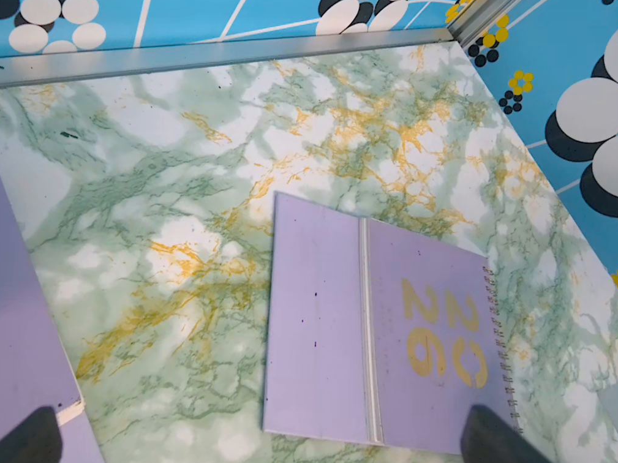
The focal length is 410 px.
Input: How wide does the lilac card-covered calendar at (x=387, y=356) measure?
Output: 15.9 centimeters
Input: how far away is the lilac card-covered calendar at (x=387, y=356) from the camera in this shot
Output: 30.2 centimeters
